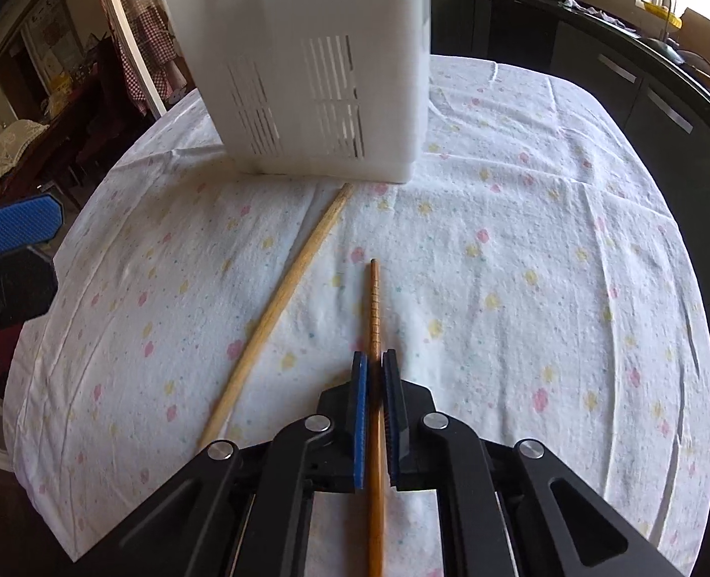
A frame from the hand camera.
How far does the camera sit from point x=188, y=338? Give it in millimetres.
149 mm

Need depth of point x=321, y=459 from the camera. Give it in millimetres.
72 mm

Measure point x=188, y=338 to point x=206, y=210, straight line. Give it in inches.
3.8 in

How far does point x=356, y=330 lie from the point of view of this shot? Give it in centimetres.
14.0 cm

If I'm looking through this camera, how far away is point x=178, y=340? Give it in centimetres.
14.9 cm

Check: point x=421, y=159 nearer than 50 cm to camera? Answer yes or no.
Yes

